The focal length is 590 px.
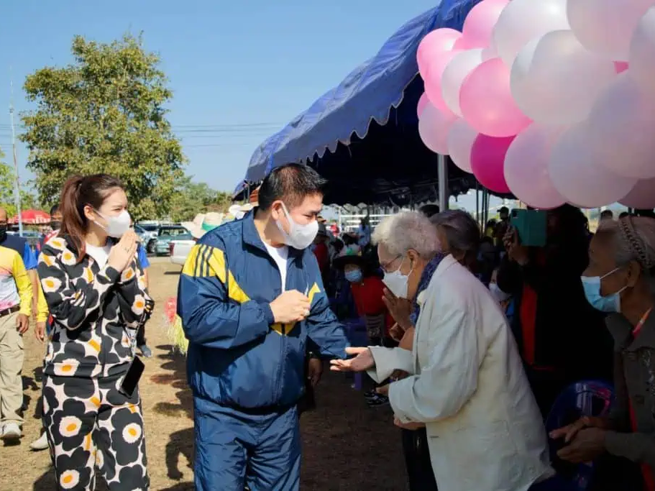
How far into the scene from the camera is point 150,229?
125 ft

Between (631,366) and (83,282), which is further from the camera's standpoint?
(83,282)

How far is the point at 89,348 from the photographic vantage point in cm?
273

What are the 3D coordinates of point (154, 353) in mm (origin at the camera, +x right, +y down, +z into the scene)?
(-2635, 1640, 9003)

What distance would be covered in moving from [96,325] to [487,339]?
69.9 inches

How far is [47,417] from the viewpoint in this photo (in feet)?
8.88

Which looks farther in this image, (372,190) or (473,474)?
(372,190)

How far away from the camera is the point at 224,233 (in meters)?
2.52

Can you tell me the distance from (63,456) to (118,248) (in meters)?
0.97

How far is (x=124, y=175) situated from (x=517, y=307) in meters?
22.3

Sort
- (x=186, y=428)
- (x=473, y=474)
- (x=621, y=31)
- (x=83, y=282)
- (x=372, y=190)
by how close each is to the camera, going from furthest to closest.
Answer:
(x=372, y=190), (x=186, y=428), (x=83, y=282), (x=473, y=474), (x=621, y=31)

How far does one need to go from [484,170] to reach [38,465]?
415 centimetres

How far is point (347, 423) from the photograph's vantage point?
17.9ft

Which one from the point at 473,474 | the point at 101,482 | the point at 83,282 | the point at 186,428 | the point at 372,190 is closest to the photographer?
the point at 473,474

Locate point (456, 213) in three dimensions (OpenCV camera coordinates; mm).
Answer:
(631, -159, 2883)

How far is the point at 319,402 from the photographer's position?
616cm

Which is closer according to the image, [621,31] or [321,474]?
[621,31]

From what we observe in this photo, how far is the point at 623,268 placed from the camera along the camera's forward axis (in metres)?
1.94

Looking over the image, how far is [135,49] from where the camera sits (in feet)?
77.3

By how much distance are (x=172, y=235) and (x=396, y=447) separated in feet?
97.6

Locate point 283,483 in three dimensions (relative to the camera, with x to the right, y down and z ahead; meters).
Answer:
(-0.19, 1.05, 2.61)

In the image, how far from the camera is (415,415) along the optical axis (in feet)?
6.88

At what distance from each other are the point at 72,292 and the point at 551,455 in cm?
219
